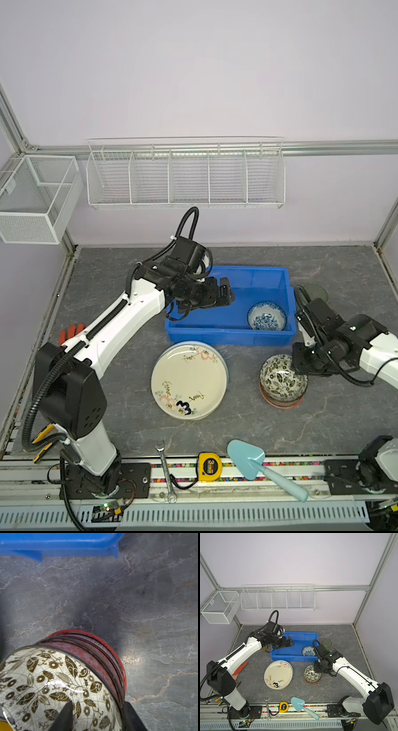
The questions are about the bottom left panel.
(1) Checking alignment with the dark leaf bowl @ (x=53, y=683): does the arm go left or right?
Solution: left
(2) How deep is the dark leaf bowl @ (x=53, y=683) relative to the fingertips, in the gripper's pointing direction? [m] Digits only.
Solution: 0.057
